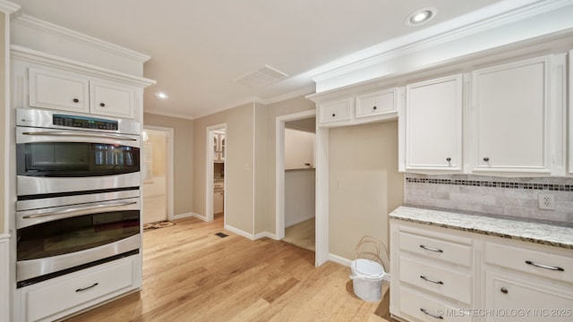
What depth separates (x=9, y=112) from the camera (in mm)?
1524

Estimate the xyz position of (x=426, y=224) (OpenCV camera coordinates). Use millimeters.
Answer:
(1118, 504, 1670)

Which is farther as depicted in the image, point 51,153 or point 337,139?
point 337,139

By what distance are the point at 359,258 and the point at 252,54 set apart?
2.69m

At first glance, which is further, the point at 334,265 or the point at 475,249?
the point at 334,265

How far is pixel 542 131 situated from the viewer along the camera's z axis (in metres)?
1.46

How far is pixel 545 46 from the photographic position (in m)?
1.43

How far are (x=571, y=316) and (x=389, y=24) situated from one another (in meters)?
2.31

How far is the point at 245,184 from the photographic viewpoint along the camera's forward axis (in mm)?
3889

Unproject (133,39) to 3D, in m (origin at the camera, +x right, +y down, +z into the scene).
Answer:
(-1.46, -1.16, 2.01)

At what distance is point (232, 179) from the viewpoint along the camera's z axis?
13.7 ft

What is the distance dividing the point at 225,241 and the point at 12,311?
2.30m

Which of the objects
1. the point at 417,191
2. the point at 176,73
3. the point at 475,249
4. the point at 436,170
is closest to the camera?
the point at 475,249

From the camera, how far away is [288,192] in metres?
4.48

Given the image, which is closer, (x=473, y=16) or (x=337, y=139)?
(x=473, y=16)

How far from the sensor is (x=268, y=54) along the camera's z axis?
90.0 inches

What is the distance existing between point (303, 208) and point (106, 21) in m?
4.27

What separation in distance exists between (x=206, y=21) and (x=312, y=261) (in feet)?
9.90

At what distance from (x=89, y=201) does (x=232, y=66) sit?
201 centimetres

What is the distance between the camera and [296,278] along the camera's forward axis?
2.52 metres

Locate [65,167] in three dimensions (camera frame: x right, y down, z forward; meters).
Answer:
(-1.87, 0.06, 1.78)

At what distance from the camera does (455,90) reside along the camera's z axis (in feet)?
5.76

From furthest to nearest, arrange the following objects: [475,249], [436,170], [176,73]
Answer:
[176,73] → [436,170] → [475,249]
